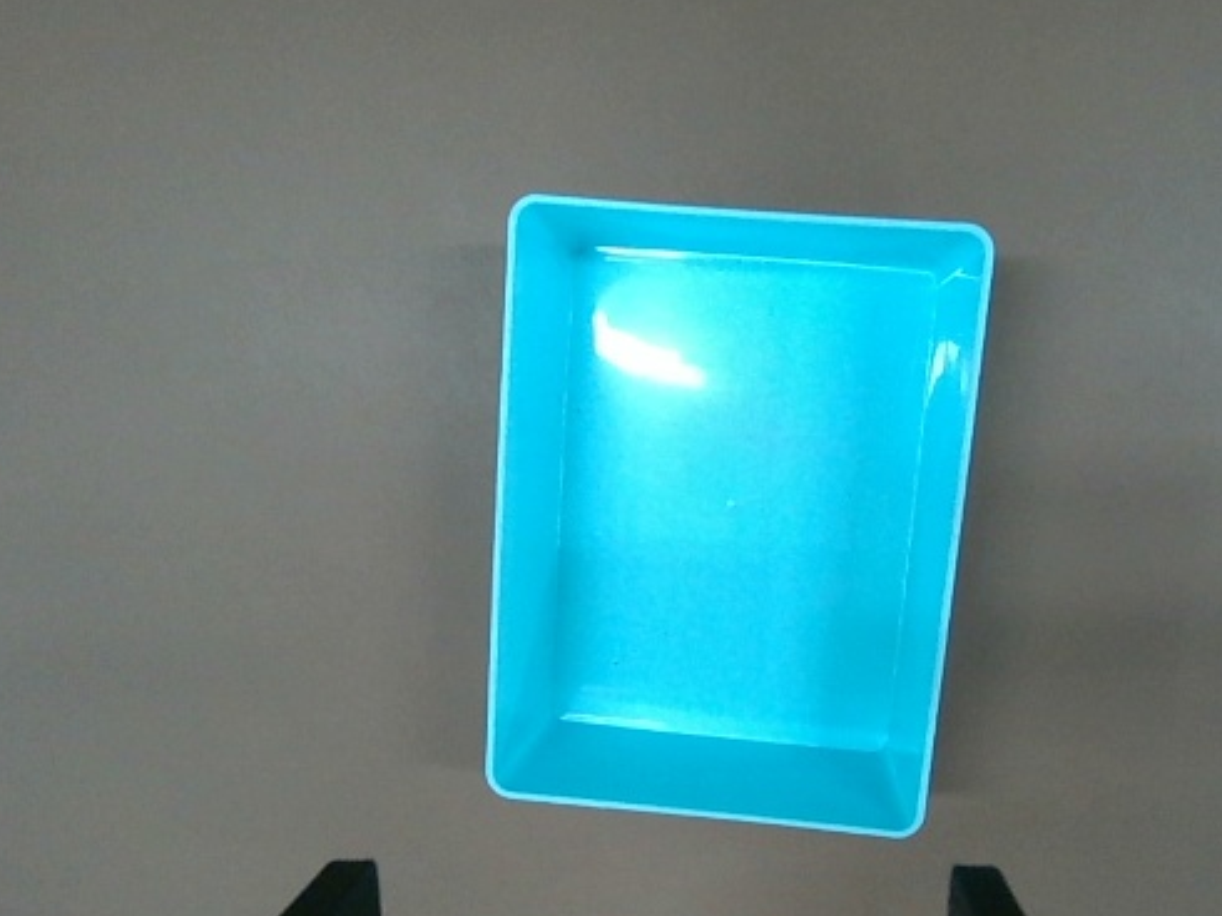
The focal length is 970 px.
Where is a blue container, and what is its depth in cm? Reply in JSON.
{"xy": [730, 546], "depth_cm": 60.6}
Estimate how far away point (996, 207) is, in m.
0.564
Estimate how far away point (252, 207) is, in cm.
58.9
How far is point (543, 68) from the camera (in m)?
0.566
